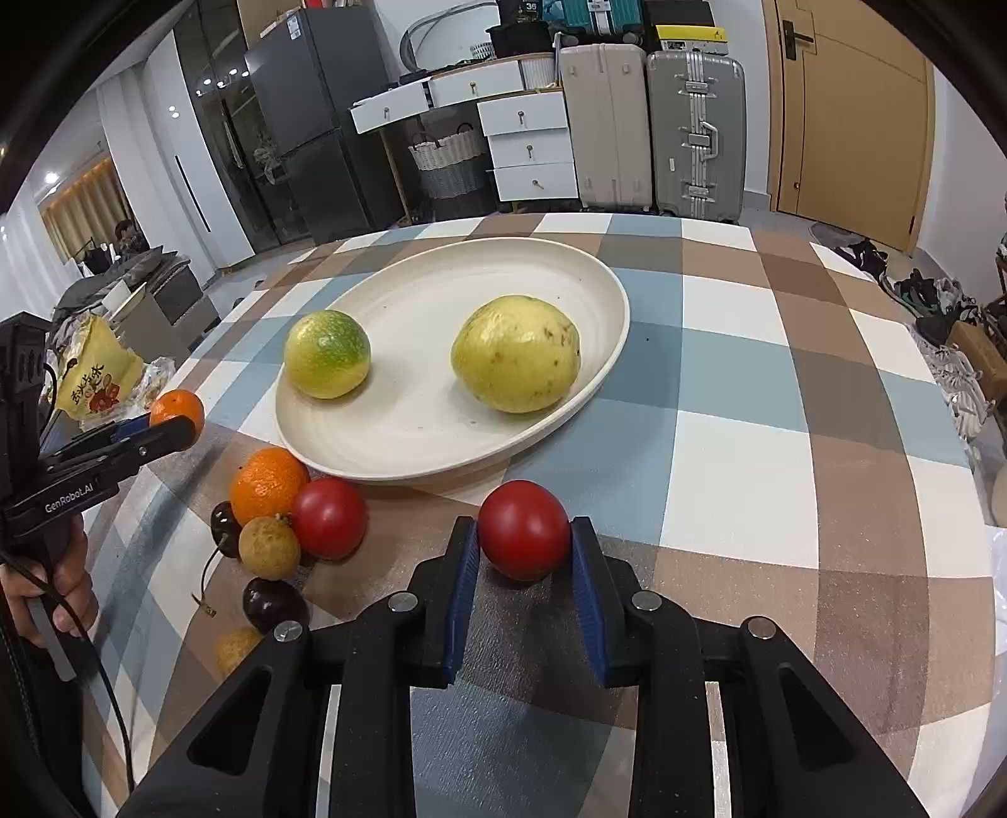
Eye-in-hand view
**Which way should the tan longan slide to reach the farther side edge of the photo, left or right?**
Right.

**If the ratio of the length of the yellow guava to the length of the tan longan were reported as less than 1, would that be an error?**
Yes.

**If the tan longan were pushed directly toward the centre of the photo, which way would it move in the image, right or left?**
Right.

**Rotate this image 180 degrees: would the yellow guava then appear higher than the tan longan?**
No.

**In a depth image where larger numbers mean farther from the camera, which would have the larger value, the tan longan or the green-yellow fruit located at (328, 354)?**
The green-yellow fruit.

**Which of the tan longan or the yellow guava would leave more free room in a box after being packed?**
The tan longan.

